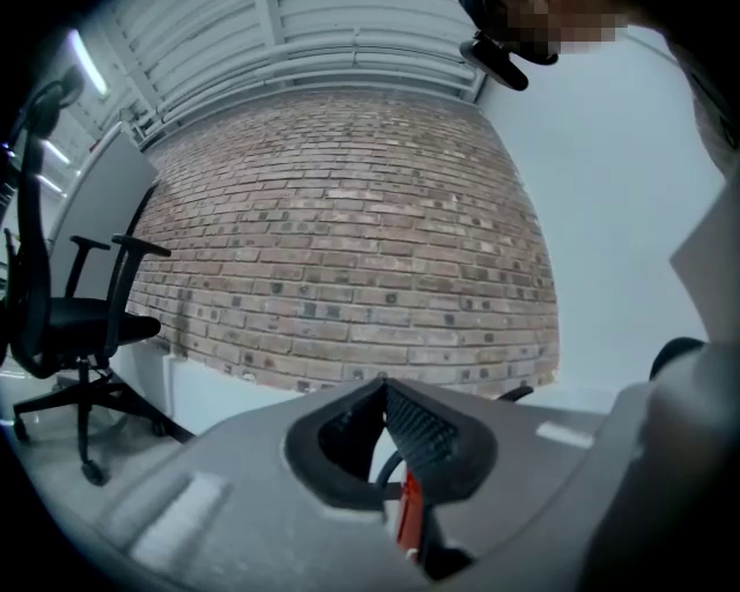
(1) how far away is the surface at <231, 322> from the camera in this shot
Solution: 47.7 cm.
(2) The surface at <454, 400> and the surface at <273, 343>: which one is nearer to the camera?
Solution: The surface at <454, 400>, it seems.
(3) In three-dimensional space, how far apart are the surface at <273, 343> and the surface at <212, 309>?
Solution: Somewhere around 28.1 cm.
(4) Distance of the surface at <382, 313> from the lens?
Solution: Somewhere near 51.6 cm.
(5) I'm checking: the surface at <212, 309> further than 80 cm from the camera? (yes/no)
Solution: no
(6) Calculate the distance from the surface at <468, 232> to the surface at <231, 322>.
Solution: Around 90.2 cm, point to point.
